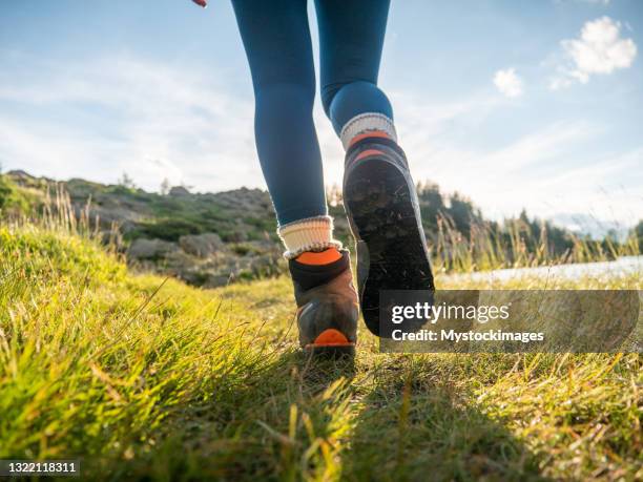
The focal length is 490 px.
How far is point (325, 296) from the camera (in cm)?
73.9
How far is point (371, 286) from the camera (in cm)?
71.6
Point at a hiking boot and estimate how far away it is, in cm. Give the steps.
Location: (384, 224)
Edge pixels: (373, 138), (388, 335)
Apparent size = sqrt((388 - 373)^2 + (335 - 138)^2) = 198 px
Actual size: about 29.1 cm
Distance from the camera = focal length * actual size / apparent size = 490 * 29.1 / 198 = 72.0 cm
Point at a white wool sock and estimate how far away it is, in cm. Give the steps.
Location: (308, 235)
Edge pixels: (282, 241), (332, 231)
Apparent size = sqrt((332 - 282)^2 + (241 - 231)^2) = 51 px
Actual size: about 7.9 cm
Distance from the camera = focal length * actual size / apparent size = 490 * 7.9 / 51 = 75.9 cm
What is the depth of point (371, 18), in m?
0.793
